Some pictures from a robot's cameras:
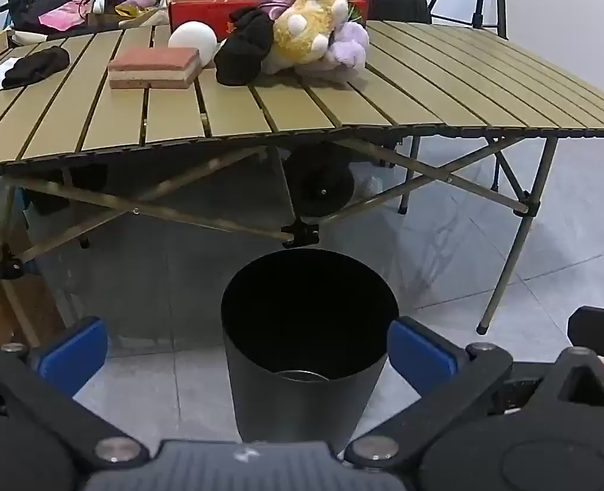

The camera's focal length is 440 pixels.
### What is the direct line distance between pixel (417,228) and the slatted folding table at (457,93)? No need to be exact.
about 64 cm

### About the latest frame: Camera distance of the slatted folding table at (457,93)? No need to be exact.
about 52 cm

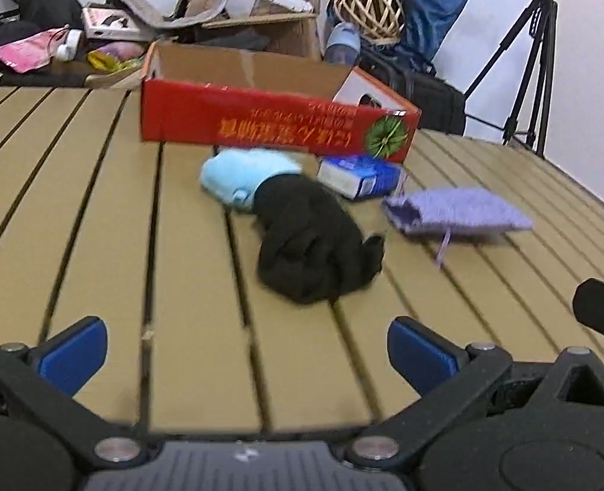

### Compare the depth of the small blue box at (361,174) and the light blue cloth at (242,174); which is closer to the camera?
the light blue cloth

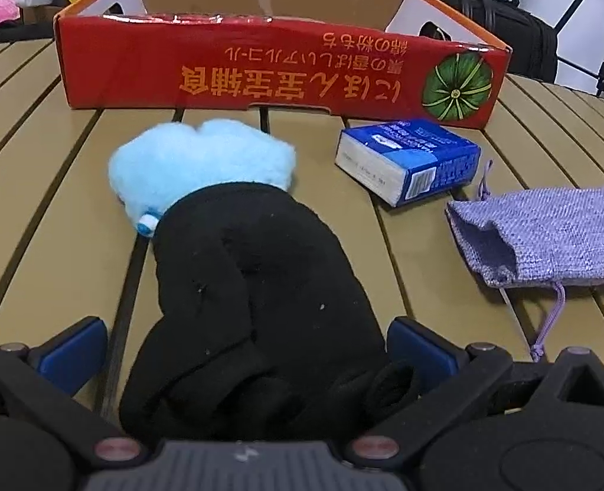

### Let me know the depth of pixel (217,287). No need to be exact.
about 13 cm

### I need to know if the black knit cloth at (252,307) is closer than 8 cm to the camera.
nope

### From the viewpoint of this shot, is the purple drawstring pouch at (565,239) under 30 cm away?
yep

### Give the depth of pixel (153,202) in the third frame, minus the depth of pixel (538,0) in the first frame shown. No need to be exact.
-195 cm

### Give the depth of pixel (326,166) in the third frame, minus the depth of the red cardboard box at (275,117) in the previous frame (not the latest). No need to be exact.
-21 cm

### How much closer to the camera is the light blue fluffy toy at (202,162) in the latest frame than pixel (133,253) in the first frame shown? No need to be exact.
80 cm

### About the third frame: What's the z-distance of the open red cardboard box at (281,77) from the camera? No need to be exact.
about 28 cm

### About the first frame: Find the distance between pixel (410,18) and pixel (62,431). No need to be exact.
about 125 cm

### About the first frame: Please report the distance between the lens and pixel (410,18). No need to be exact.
about 107 cm

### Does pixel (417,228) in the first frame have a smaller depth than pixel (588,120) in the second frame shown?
yep

